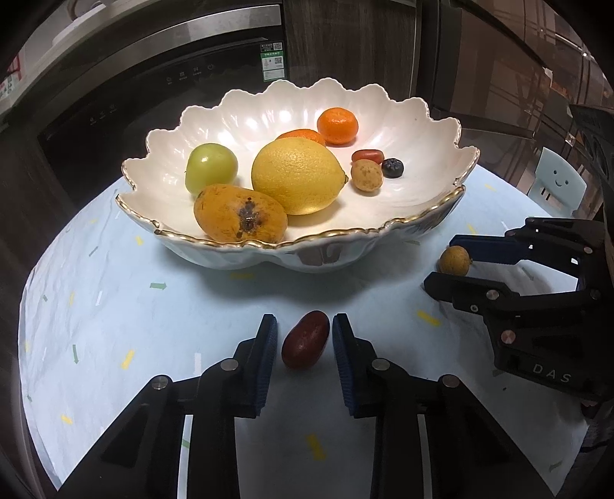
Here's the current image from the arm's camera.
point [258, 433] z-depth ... 92 millimeters
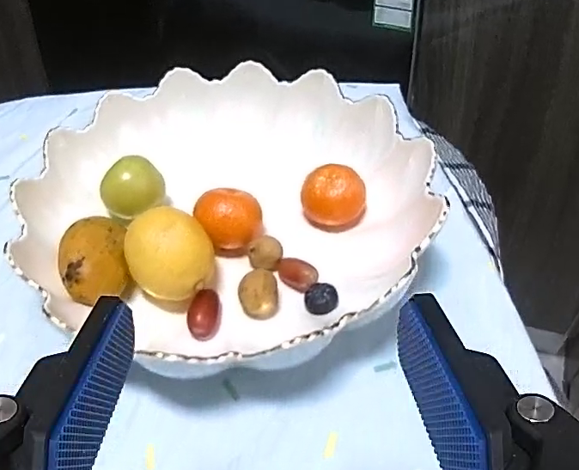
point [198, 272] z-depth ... 308 millimeters
